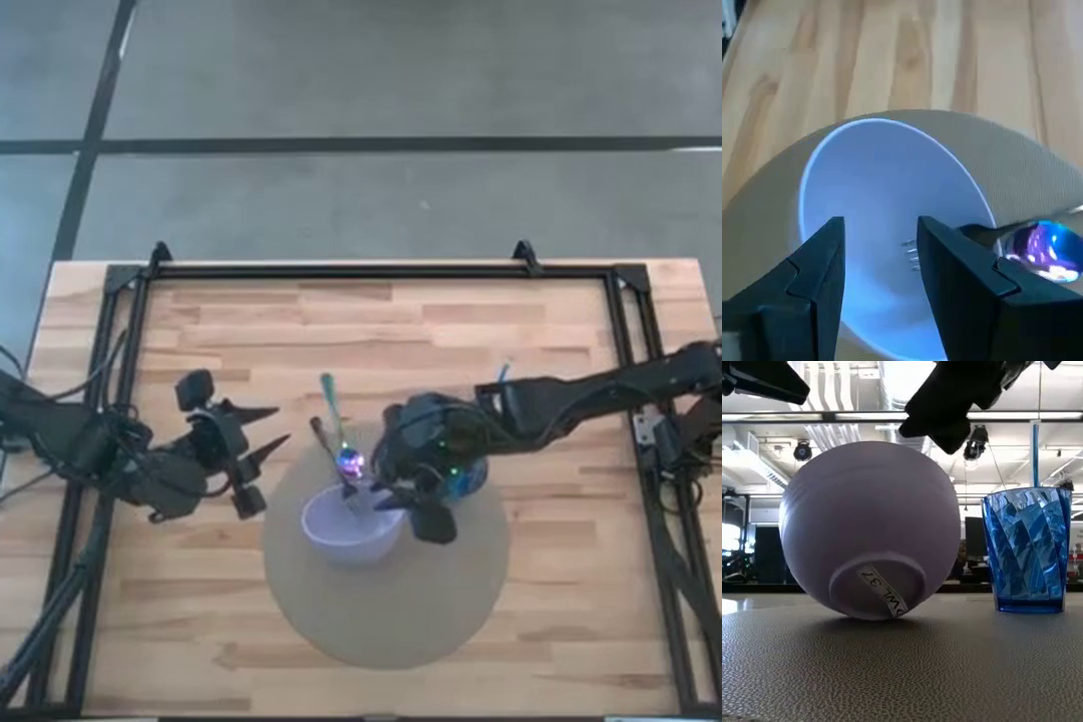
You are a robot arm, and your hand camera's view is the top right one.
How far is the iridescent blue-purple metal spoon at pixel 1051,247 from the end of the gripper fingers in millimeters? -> 165 mm
